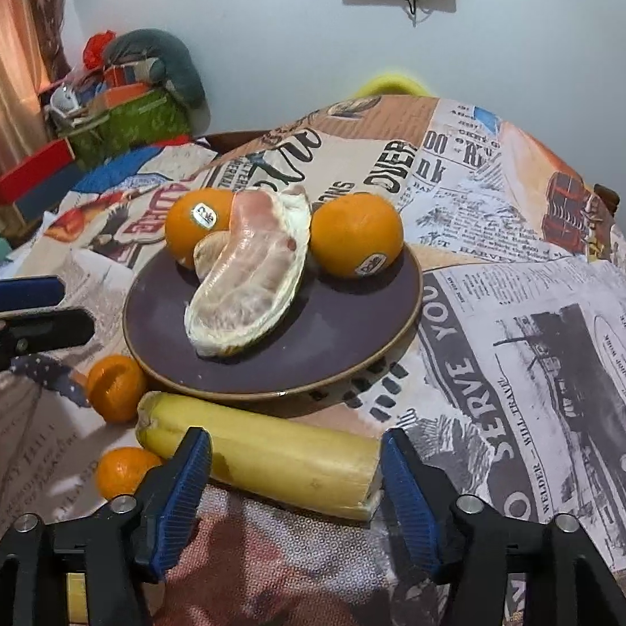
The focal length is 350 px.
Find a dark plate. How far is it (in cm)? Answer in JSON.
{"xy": [339, 326], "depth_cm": 20.0}
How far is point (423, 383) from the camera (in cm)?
17.4
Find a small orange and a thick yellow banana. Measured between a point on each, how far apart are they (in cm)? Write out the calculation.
Small orange: pixel (116, 382), depth ≈ 16.7 cm
Thick yellow banana: pixel (320, 470), depth ≈ 12.1 cm
Gap across the image ≈ 10.6 cm
Depth gap = 16.7 - 12.1 = 4.6 cm
Distance = sqrt(gap across the image^2 + depth gap^2) = sqrt(10.6^2 + 4.6^2) = 11.6 cm
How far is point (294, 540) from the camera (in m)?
0.131
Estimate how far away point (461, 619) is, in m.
0.042
